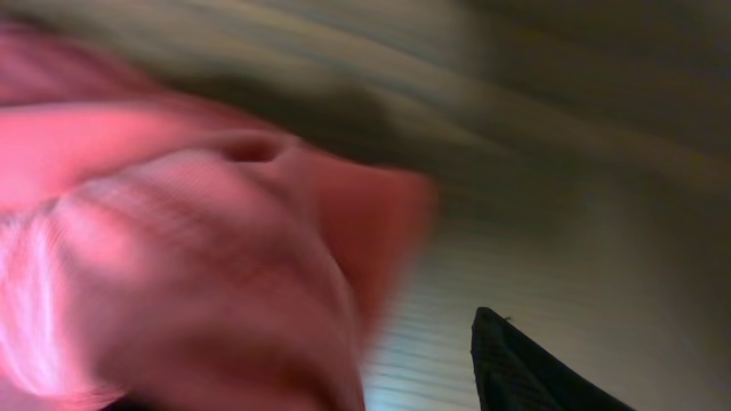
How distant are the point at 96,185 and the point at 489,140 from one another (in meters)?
0.138

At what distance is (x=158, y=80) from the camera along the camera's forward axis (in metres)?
0.135

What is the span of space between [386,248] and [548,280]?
63 mm

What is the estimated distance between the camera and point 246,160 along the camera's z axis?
0.126 metres

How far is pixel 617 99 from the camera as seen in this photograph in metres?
0.136

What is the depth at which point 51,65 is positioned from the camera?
5.22 inches

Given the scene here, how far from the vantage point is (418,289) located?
0.455 ft

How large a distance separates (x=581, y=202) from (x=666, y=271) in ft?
0.138

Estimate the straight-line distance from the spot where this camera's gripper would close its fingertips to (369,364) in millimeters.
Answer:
51

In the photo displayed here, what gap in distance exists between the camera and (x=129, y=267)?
0.375 ft

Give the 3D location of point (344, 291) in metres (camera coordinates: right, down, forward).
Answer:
(-0.006, 0.031, 0.129)

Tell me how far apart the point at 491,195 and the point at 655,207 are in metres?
0.062

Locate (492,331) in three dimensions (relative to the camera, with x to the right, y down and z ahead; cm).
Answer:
(2.9, 2.8, 8.1)

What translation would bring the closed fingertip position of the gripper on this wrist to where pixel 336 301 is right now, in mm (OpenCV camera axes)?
(-9, -2, 31)

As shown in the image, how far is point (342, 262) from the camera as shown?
0.131 metres

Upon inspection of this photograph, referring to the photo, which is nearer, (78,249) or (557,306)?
(78,249)

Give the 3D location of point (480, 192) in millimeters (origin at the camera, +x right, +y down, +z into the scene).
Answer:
(44, -4, 137)

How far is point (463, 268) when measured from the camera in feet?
0.454

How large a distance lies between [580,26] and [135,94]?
0.540 feet

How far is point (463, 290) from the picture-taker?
139 mm

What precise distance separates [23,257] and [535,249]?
179 millimetres

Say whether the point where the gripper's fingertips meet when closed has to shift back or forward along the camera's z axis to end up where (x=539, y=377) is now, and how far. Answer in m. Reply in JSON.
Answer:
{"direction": "back", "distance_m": 0.033}

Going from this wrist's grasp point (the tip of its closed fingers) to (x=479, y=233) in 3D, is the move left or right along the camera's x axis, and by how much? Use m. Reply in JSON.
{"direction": "right", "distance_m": 0.044}

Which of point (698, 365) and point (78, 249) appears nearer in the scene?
point (78, 249)
